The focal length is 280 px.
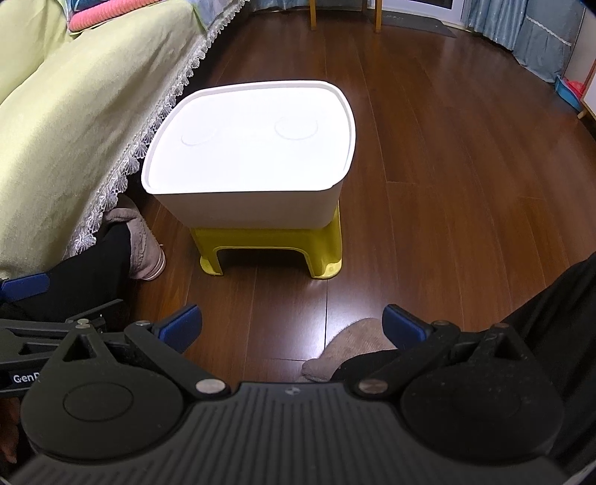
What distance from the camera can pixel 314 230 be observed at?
40.2cm

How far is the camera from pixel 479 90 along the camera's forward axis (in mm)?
830

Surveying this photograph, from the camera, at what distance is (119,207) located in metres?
0.511

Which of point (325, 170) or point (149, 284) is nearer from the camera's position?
point (325, 170)

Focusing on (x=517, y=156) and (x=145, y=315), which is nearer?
(x=145, y=315)

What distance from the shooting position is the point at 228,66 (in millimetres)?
970

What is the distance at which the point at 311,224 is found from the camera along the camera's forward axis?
0.379 meters

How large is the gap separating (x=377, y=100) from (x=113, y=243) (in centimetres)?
83.2

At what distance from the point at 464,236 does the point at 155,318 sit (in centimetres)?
69.2

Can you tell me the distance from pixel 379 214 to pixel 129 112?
604 millimetres

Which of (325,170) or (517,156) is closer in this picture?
(325,170)

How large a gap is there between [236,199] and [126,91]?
1.375ft

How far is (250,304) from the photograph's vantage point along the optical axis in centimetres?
51.5

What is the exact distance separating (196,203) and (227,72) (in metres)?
0.885

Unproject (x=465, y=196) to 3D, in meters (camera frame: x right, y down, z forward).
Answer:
(0.428, -0.114, 0.593)

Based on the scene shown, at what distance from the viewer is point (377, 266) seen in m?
0.531

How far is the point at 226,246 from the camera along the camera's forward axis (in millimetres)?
447

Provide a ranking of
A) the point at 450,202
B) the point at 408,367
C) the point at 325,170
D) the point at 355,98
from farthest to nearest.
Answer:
the point at 355,98
the point at 450,202
the point at 325,170
the point at 408,367

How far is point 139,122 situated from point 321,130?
18.43 inches

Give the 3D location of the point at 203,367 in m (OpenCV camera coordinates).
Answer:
(-0.169, 0.232, 0.464)

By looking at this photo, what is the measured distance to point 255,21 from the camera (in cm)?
126.7

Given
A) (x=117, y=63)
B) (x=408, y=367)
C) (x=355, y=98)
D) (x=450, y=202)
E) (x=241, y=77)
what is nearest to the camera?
(x=408, y=367)

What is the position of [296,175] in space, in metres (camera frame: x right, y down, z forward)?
(0.003, -0.075, 0.308)
